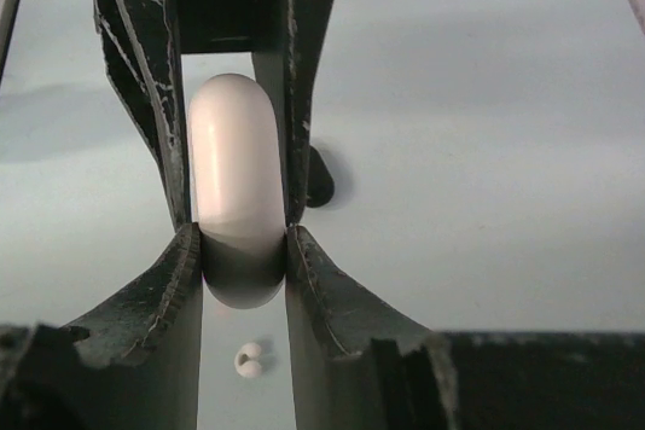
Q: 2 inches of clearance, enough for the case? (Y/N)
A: Y.
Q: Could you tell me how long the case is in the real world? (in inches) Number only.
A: 2.6
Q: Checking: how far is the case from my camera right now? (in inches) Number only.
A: 5.3
